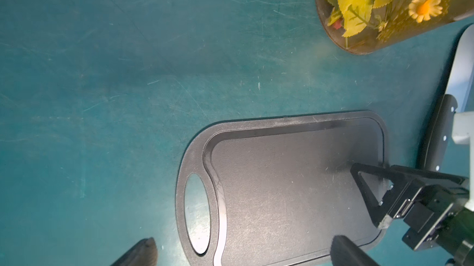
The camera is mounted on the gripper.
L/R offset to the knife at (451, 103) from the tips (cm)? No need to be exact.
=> right by 33
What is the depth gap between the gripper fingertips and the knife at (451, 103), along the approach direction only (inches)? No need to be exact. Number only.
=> 8
